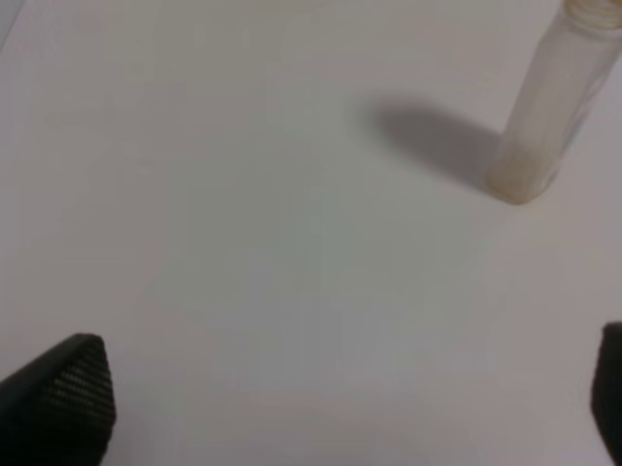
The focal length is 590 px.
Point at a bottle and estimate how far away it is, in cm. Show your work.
Position in the image: (549, 108)
Edge pixels: (524, 79), (587, 113)
Size in the image = √((587 − 524)² + (113 − 79)²) = 72 px
Physical size ≈ 4.1 cm
Distance from the camera = focal length × physical size / size in the image = 590 × 4.1 / 72 = 33.6 cm
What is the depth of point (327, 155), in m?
0.419
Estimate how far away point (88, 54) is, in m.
0.494
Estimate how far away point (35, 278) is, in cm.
34.7
